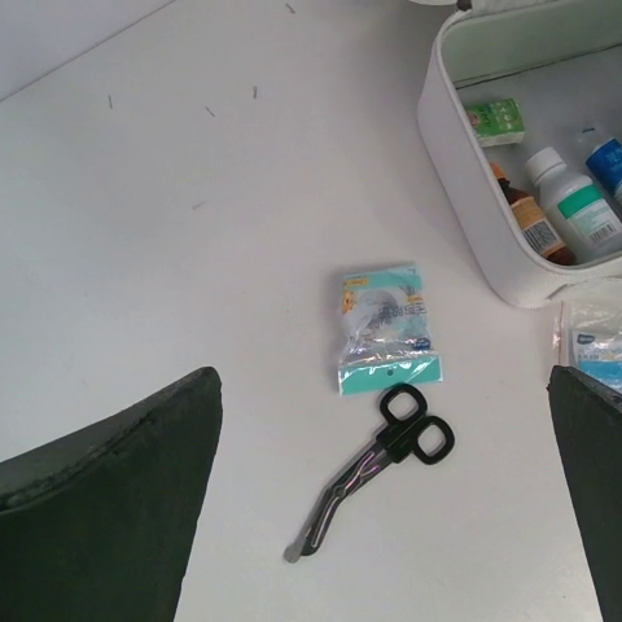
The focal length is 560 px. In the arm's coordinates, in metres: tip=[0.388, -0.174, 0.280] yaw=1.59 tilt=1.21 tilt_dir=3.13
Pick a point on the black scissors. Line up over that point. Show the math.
Black scissors: at (394, 446)
Where the gripper would land: (357, 456)
Offset right in the picture ≈ 0.027 m
Offset up in the picture ≈ 0.007 m
Picture right, in the arm's axes = (cos(yaw), sin(yaw)) = (cos(1.59), sin(1.59)) = (-0.019, 1.000)
Picture up, in the arm's axes = (-sin(yaw), cos(yaw)) = (-1.000, -0.019)
Move = offset right × picture right + offset up × picture up = 0.027 × (-0.019, 1.000) + 0.007 × (-1.000, -0.019) = (-0.008, 0.027) m
Target = tip + move = (0.388, -0.174) + (-0.008, 0.027) = (0.380, -0.147) m
Distance to move = √((-0.008)² + 0.027²) = 0.028 m
Lined up before moving (within 0.02 m)? 0.028 ≥ 0.02, so no
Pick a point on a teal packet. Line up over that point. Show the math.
Teal packet: at (390, 357)
Where the gripper would land: (357, 456)
Offset right in the picture ≈ 0.023 m
Offset up in the picture ≈ 0.072 m
Picture right, in the arm's axes = (cos(yaw), sin(yaw)) = (cos(1.59), sin(1.59)) = (-0.019, 1.000)
Picture up, in the arm's axes = (-sin(yaw), cos(yaw)) = (-1.000, -0.019)
Move = offset right × picture right + offset up × picture up = 0.023 × (-0.019, 1.000) + 0.072 × (-1.000, -0.019) = (-0.072, 0.022) m
Target = tip + move = (0.388, -0.174) + (-0.072, 0.022) = (0.316, -0.152) m
Distance to move = √((-0.072)² + 0.022²) = 0.075 m
Lined up before moving (within 0.02 m)? 0.075 ≥ 0.02, so no
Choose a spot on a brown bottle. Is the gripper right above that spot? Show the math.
Brown bottle: at (543, 239)
Where the gripper would land: (357, 456)
Offset right in the picture ≈ 0.134 m
Offset up in the picture ≈ 0.152 m
Picture right, in the arm's axes = (cos(yaw), sin(yaw)) = (cos(1.59), sin(1.59)) = (-0.019, 1.000)
Picture up, in the arm's axes = (-sin(yaw), cos(yaw)) = (-1.000, -0.019)
Move = offset right × picture right + offset up × picture up = 0.134 × (-0.019, 1.000) + 0.152 × (-1.000, -0.019) = (-0.155, 0.131) m
Target = tip + move = (0.388, -0.174) + (-0.155, 0.131) = (0.233, -0.043) m
Distance to move = √((-0.155)² + 0.131²) = 0.203 m
Lined up (within 0.02 m)? 0.203 ≥ 0.02, so no
